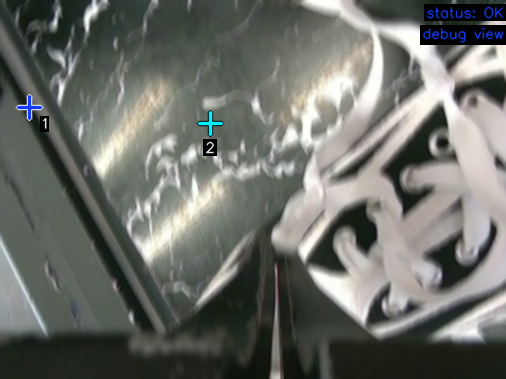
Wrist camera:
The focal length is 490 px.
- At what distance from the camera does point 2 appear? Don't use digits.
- twenty-nine centimetres
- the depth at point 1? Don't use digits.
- forty-one centimetres
